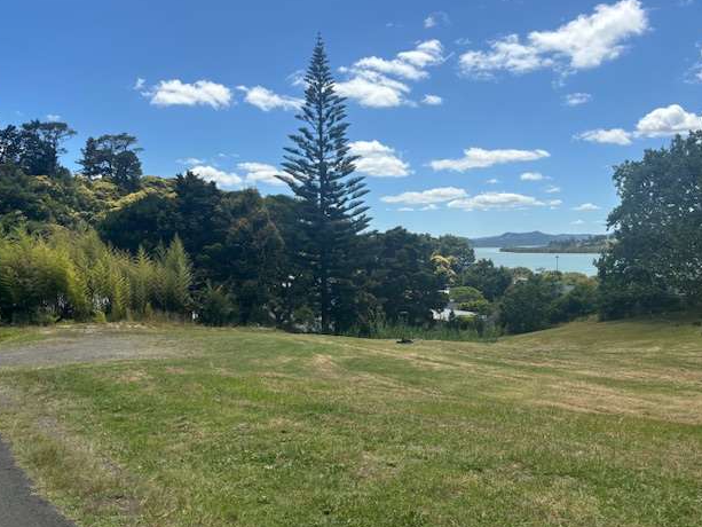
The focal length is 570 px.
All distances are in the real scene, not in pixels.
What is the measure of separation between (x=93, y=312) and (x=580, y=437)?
16447 mm

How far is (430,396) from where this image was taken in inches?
371

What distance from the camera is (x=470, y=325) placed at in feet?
126

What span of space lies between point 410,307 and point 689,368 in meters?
23.1

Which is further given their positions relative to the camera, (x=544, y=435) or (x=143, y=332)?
(x=143, y=332)

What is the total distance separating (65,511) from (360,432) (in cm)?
305

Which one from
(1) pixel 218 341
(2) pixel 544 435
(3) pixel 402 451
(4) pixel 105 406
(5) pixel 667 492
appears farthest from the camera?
(1) pixel 218 341

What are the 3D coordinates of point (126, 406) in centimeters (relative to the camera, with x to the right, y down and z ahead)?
(-300, 191, 759)

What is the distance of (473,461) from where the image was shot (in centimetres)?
525

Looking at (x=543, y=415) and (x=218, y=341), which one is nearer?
(x=543, y=415)

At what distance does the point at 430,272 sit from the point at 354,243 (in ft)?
26.4

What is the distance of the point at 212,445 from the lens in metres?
5.70

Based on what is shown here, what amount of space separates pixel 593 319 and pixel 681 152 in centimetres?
1440

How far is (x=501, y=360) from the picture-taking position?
15.3 meters

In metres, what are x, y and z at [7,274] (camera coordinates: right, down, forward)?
(-10.63, 0.34, 17.59)

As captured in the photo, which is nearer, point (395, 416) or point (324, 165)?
point (395, 416)

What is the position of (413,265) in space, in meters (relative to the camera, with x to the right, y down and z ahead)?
(4.28, 0.12, 38.67)

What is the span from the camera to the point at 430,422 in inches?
276

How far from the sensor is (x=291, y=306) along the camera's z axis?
30.8m

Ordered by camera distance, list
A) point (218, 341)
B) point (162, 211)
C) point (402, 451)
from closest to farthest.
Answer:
point (402, 451) → point (218, 341) → point (162, 211)

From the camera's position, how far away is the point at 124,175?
216ft

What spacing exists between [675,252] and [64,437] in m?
12.1

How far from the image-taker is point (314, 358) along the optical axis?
13180mm
